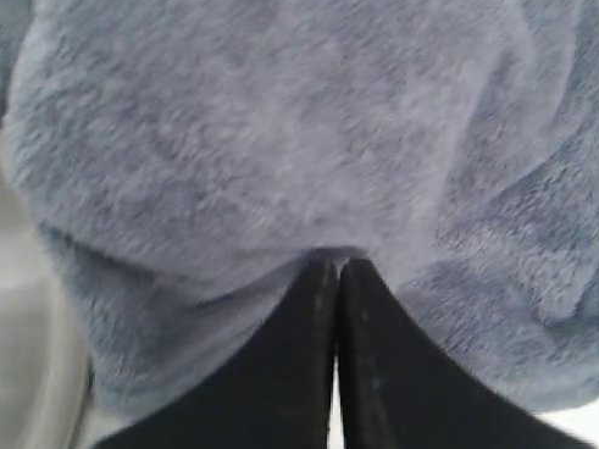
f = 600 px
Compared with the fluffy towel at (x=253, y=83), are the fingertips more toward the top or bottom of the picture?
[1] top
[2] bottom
2
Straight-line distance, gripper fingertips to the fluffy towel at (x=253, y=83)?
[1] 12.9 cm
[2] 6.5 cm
2
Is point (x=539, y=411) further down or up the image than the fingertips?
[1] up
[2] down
2
